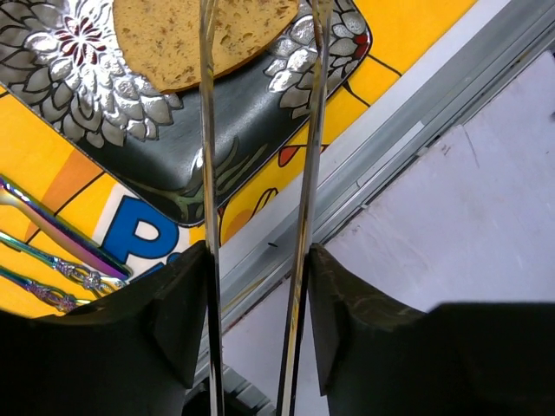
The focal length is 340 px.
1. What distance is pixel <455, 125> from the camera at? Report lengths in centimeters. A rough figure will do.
I'd say 28 centimeters.
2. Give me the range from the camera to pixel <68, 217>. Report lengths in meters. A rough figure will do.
The depth is 0.25 meters.
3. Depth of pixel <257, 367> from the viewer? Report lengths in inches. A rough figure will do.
12 inches, roughly.
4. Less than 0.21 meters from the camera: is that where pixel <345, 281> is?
Yep
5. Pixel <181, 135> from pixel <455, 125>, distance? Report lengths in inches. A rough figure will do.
Roughly 9 inches in a straight line.
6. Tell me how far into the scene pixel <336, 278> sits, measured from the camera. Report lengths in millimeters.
I'd estimate 99 millimeters.
